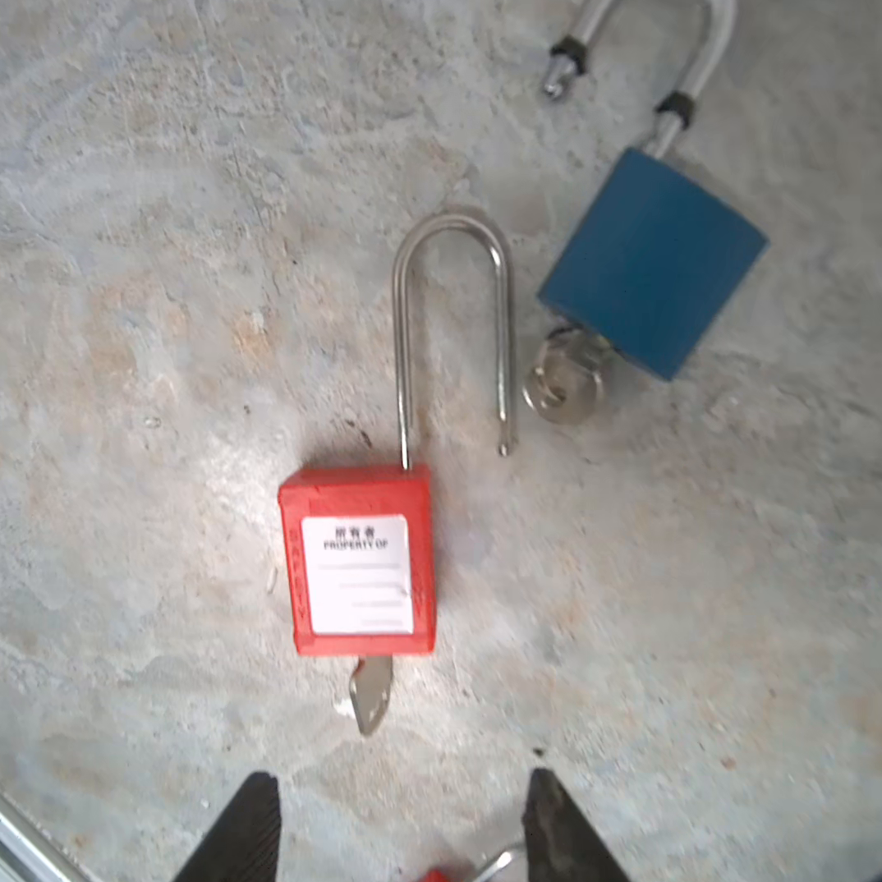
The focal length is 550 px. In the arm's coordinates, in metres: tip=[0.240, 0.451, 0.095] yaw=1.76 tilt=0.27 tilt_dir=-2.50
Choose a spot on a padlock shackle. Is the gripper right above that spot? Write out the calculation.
Padlock shackle: pixel (472, 222)
Spot straight below the gripper: (405, 642)
Error right in the image ≈ 0.015 m
Error up in the image ≈ 0.099 m
Image right, in the arm's axes = (cos(yaw), sin(yaw)) = (cos(1.76), sin(1.76)) = (-0.188, 0.982)
Image up, in the arm's axes = (-sin(yaw), cos(yaw)) = (-0.982, -0.188)
Move = error right × image right + error up × image up = 0.015 × (-0.188, 0.982) + 0.099 × (-0.982, -0.188) = (-0.100, -0.004) m
New position = tip + move = (0.240, 0.451) + (-0.100, -0.004) = (0.140, 0.447) m
Length of the move = √((-0.100)² + (-0.004)²) = 0.100 m
Lined up (within 0.02 m)? 0.100 ≥ 0.02, so no
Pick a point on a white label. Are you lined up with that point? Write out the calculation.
White label: pixel (357, 548)
Spot straight below the gripper: (405, 642)
Error right in the image ≈ -0.013 m
Error up in the image ≈ 0.024 m
Image right, in the arm's axes = (cos(yaw), sin(yaw)) = (cos(1.76), sin(1.76)) = (-0.188, 0.982)
Image up, in the arm's axes = (-sin(yaw), cos(yaw)) = (-0.982, -0.188)
Move = error right × image right + error up × image up = -0.013 × (-0.188, 0.982) + 0.024 × (-0.982, -0.188) = (-0.021, -0.017) m
New position = tip + move = (0.240, 0.451) + (-0.021, -0.017) = (0.219, 0.434) m
Length of the move = √((-0.021)² + (-0.017)²) = 0.027 m
Lined up (within 0.02 m)? 0.027 ≥ 0.02, so no
